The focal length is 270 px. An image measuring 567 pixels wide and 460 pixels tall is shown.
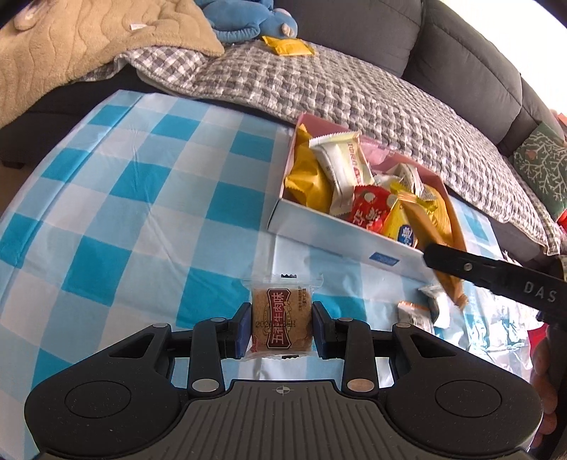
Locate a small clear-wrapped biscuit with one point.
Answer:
[282, 324]

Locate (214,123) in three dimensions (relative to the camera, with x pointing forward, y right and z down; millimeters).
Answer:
(344, -99, -175)

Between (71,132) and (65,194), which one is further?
(71,132)

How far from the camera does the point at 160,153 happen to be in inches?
11.03

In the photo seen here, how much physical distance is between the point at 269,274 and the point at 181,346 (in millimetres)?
155

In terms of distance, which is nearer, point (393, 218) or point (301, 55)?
point (393, 218)

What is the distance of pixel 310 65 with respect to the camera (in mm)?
461

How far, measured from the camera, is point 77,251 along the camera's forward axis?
0.610 ft

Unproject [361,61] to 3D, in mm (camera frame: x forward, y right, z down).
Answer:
(660, 245, -579)

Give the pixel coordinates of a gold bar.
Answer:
[423, 226]

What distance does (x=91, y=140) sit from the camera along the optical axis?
0.843 feet

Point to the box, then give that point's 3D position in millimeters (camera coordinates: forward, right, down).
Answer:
(340, 234), at (247, 53, -11)

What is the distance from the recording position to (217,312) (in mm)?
205

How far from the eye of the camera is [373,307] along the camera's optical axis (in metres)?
0.247

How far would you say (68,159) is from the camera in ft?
0.757

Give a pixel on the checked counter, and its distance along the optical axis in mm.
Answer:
[117,219], 218 mm

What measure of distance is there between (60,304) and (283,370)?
0.196 metres

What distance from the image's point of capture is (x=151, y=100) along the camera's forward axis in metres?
0.331

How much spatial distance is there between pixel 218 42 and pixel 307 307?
22.24 inches

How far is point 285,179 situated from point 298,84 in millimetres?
265
